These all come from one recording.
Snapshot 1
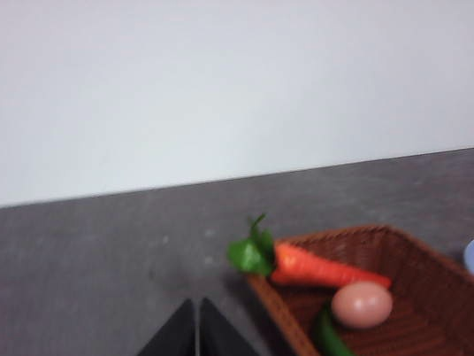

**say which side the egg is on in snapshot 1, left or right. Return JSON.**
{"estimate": "right"}

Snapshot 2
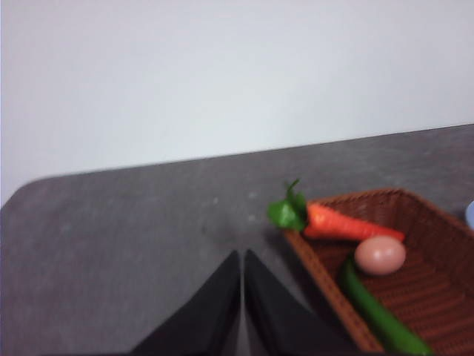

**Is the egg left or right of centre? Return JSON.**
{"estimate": "right"}

